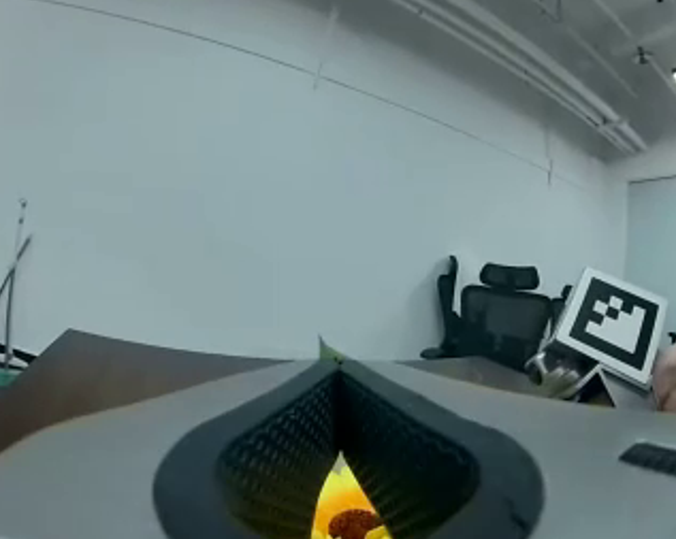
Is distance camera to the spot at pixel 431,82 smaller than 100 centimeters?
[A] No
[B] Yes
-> [A] No
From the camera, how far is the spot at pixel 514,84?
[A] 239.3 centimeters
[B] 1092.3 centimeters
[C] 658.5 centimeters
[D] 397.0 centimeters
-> [A] 239.3 centimeters
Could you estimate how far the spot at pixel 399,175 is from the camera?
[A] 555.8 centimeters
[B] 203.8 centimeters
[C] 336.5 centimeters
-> [B] 203.8 centimeters
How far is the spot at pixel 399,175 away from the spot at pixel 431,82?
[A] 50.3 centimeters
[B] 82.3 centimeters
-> [B] 82.3 centimeters
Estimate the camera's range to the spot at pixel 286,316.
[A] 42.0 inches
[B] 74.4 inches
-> [B] 74.4 inches
